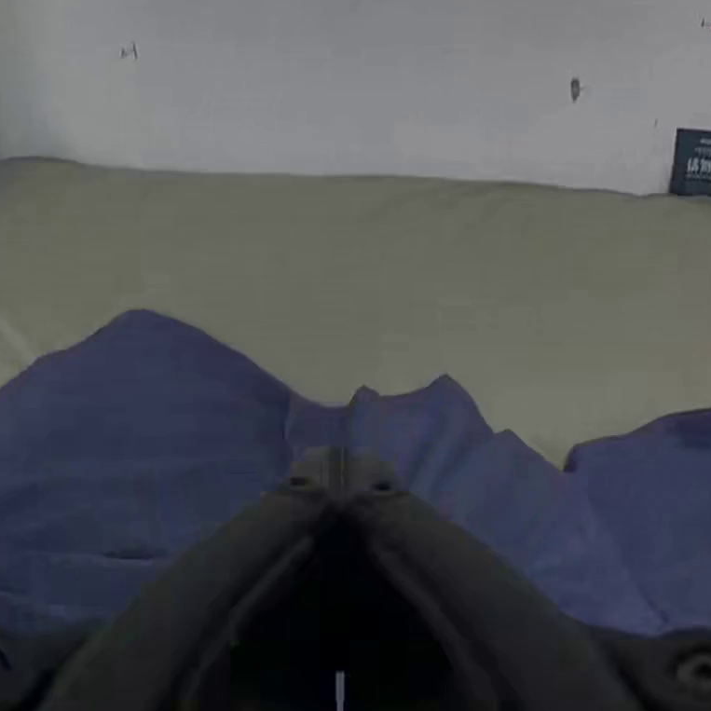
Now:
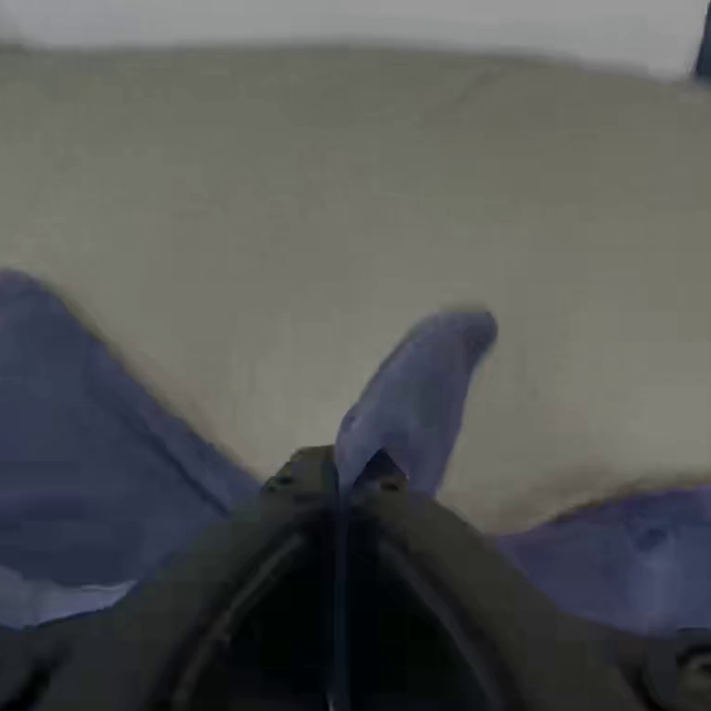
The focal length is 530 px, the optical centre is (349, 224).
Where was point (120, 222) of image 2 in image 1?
[222, 288]
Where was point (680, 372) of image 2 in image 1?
[688, 367]
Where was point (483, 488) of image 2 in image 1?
[562, 442]
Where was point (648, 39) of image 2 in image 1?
[626, 170]
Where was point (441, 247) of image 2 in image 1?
[493, 304]
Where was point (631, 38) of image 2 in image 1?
[614, 165]
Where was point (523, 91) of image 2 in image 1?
[533, 208]
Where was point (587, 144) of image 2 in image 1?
[589, 240]
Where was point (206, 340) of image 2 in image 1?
[322, 363]
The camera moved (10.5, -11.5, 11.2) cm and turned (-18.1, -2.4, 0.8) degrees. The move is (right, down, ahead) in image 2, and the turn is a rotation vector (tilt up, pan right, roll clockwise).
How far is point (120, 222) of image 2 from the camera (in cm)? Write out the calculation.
Same point in image 1: (222, 288)
Lens distortion: too large to triangulate
Depth by eye ≈ 50.2 cm
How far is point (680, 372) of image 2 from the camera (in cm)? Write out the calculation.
Same point in image 1: (688, 367)
Lens distortion: too large to triangulate
Depth by eye ≈ 33.4 cm
